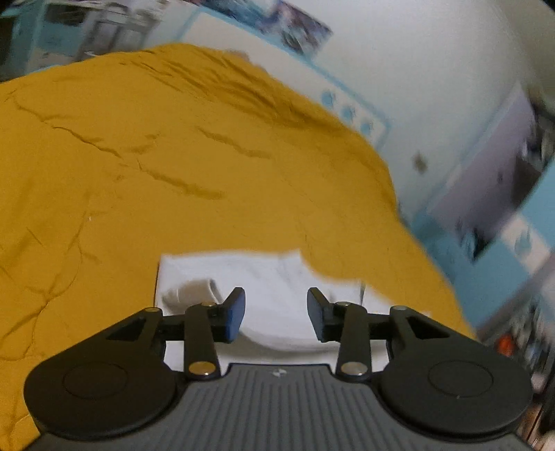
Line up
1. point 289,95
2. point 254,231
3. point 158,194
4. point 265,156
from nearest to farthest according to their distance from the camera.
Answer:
point 158,194
point 254,231
point 265,156
point 289,95

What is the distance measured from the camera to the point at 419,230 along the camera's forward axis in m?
2.062

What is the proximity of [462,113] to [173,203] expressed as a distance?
92.40 inches

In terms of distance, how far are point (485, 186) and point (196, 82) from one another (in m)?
2.109

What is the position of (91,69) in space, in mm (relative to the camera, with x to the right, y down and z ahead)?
(-522, -449, 474)

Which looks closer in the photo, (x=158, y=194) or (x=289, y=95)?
(x=158, y=194)

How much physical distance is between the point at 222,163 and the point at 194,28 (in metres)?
1.445

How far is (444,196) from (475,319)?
0.920 meters

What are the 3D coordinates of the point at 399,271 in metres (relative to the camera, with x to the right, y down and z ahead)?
(0.356, 0.121, 0.699)

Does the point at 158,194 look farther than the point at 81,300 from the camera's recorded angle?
Yes

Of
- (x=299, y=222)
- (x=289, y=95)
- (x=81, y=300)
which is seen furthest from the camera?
(x=289, y=95)

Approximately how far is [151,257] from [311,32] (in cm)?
180.4

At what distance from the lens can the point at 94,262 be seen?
206 millimetres

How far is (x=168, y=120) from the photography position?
56.6 centimetres

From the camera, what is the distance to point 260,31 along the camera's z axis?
1352 mm

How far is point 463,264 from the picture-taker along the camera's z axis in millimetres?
1535

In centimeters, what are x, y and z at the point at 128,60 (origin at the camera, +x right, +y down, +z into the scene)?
(-56.0, -63.6, 69.7)

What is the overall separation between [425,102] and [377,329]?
216.8 centimetres

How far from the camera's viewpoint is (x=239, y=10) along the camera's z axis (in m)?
1.256

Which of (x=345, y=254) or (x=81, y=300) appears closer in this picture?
(x=81, y=300)

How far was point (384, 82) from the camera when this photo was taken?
1.558 meters

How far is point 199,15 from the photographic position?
48.31 inches

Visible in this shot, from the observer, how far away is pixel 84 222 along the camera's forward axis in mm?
227
